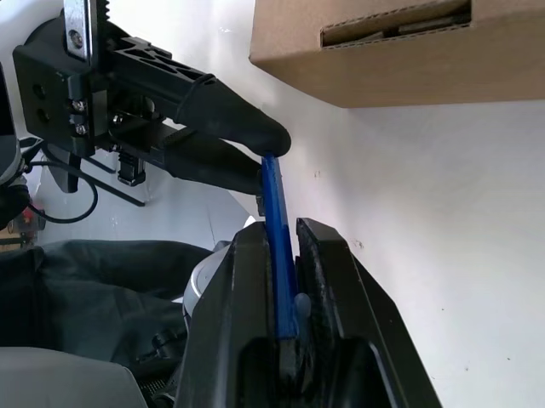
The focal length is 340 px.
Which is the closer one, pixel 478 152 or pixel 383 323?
pixel 383 323

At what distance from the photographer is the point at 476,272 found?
12.3 cm

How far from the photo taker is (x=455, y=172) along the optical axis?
5.03 inches

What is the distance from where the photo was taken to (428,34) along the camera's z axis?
0.238 feet

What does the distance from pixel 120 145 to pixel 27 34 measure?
0.172ft

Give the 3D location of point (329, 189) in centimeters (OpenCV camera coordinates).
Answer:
(3.3, -0.6, 16.9)

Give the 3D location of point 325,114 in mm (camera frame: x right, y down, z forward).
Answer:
(32, -44, 168)

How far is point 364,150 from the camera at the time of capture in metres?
0.155

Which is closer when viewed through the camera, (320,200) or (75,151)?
(75,151)

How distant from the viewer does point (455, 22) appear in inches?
2.78

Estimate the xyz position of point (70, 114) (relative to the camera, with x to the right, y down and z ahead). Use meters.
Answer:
(-0.071, -0.032, 0.122)

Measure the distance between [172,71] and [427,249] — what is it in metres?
0.124

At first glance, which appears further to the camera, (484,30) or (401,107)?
(401,107)

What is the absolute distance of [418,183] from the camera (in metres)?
0.138

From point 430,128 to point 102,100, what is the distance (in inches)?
5.17

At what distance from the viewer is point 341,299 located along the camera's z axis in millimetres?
62

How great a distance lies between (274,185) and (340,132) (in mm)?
64

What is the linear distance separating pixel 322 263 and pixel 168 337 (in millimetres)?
558

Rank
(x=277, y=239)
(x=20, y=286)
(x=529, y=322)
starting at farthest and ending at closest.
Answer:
1. (x=20, y=286)
2. (x=529, y=322)
3. (x=277, y=239)

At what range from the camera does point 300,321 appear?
6.6 cm

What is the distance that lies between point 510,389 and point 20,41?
0.224 metres

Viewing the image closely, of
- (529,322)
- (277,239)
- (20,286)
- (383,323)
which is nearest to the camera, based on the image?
(383,323)

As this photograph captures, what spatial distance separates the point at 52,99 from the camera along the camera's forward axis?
0.122 m
